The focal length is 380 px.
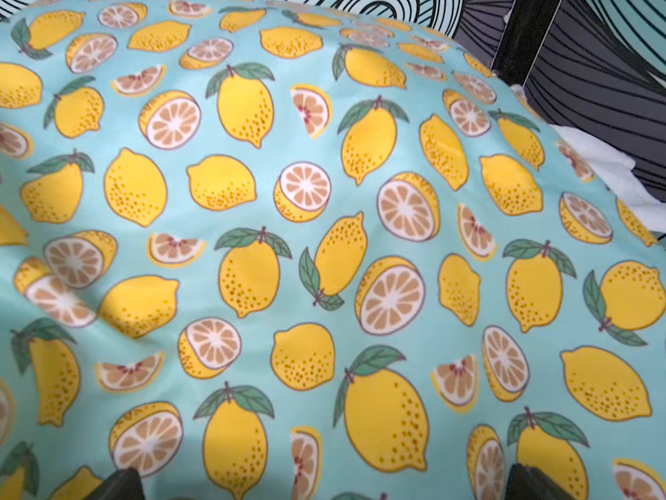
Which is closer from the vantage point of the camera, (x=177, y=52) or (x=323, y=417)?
(x=323, y=417)

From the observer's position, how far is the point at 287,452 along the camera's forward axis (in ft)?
0.327

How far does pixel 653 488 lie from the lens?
0.374ft

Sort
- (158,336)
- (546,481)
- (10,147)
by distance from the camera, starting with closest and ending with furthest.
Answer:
(546,481) < (158,336) < (10,147)

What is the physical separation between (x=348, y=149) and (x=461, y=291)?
0.063 meters

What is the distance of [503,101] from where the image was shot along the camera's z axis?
0.189m

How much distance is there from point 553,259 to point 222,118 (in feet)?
0.449

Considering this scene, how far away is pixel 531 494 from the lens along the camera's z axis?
0.291ft

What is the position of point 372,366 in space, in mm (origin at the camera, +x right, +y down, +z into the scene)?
(11, 33, 112)

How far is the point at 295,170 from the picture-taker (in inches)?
5.72

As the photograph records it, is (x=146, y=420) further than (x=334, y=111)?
No

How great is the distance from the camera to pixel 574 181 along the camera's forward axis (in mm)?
170

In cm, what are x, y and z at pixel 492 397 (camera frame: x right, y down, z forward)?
(5.0, 4.4, 12.0)

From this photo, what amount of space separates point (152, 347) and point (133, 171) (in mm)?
67

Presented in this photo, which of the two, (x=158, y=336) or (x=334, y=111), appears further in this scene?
(x=334, y=111)

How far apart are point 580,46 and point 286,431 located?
45.7 cm

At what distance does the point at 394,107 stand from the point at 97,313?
0.124 metres

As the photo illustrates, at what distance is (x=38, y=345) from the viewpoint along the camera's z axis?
0.095 meters

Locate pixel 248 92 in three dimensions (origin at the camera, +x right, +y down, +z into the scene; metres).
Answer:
(-0.034, -0.058, 0.152)

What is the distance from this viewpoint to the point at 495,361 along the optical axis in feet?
0.418

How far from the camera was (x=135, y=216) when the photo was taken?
13.9 cm

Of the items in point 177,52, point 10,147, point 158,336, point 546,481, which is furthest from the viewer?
point 177,52

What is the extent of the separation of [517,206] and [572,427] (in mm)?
76
